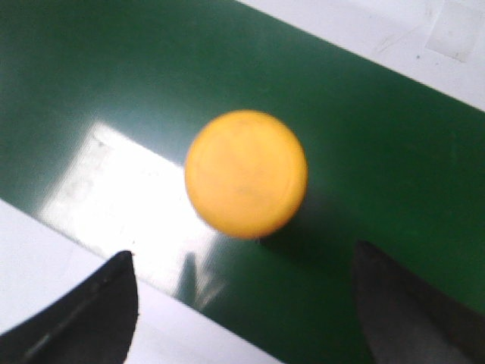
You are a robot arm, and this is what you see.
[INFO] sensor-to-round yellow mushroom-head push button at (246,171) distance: 4.0 in
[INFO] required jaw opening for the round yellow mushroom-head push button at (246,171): 1.4 in
